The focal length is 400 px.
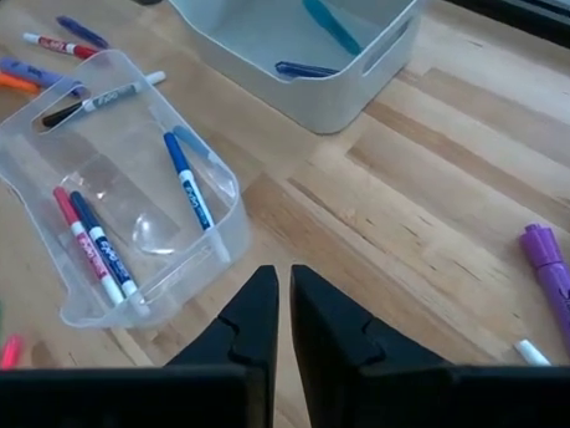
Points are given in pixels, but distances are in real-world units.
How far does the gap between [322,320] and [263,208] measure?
0.260m

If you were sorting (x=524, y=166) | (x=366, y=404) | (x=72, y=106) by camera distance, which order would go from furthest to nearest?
1. (x=72, y=106)
2. (x=524, y=166)
3. (x=366, y=404)

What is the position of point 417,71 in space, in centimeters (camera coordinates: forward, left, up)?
(36.1, -11.5, 12.4)

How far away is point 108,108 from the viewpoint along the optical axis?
0.399 meters

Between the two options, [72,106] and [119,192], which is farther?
[72,106]

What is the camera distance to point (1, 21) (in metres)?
0.484

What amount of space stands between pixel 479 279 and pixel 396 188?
0.087 m

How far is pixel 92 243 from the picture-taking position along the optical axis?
0.327 metres

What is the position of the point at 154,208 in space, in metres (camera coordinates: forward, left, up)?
(0.346, 0.115, 0.005)

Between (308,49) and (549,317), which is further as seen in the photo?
(308,49)

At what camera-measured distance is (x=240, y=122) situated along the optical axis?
14.52 inches

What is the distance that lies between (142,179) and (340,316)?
1.053ft

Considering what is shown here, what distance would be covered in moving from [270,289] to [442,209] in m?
0.253

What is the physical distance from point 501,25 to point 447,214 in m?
0.187

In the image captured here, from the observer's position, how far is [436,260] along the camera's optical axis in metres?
0.297

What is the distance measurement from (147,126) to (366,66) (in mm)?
213

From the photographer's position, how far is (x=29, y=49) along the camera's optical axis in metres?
0.455

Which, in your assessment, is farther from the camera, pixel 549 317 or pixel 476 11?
pixel 476 11

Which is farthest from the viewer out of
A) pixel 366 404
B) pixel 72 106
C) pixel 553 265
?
pixel 72 106

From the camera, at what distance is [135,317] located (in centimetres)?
27.6

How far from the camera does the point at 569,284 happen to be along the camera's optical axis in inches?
10.53

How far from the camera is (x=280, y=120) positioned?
1.190 ft

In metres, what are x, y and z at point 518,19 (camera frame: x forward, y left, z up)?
(0.357, -0.197, 0.165)
